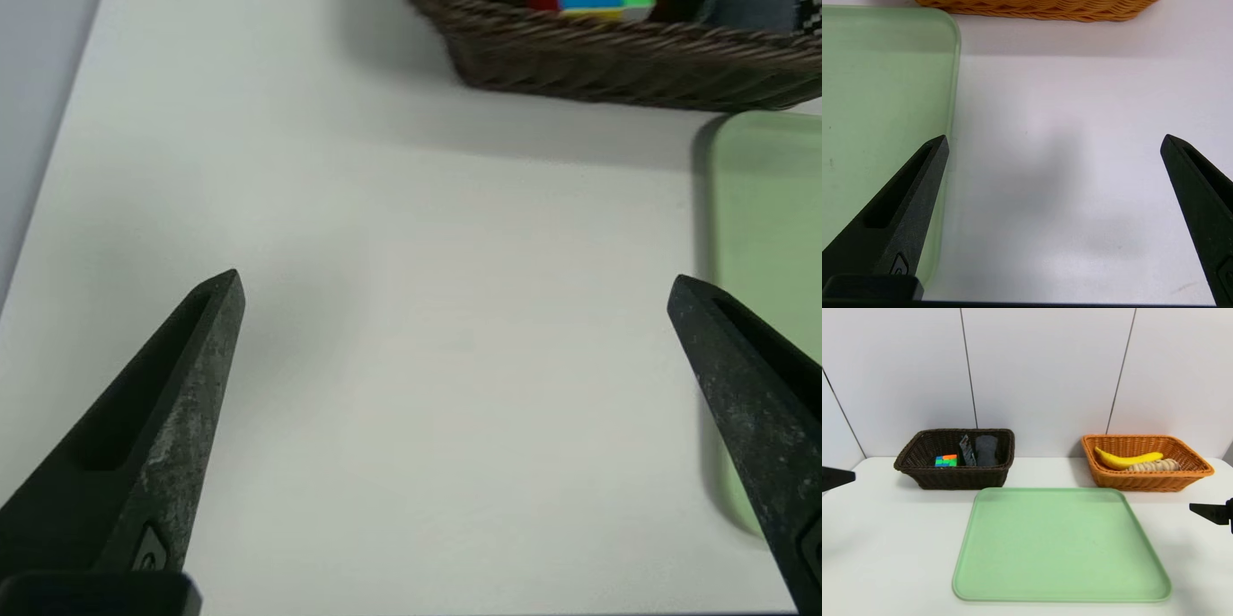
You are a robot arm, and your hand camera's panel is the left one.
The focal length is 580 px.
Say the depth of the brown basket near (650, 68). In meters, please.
0.329 m
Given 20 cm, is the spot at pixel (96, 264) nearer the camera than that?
Nope
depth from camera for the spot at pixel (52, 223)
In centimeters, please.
36.6 cm
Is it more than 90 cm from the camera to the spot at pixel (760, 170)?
Nope
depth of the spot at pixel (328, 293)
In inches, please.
13.9 in
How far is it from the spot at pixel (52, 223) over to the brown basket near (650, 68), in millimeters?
375 mm
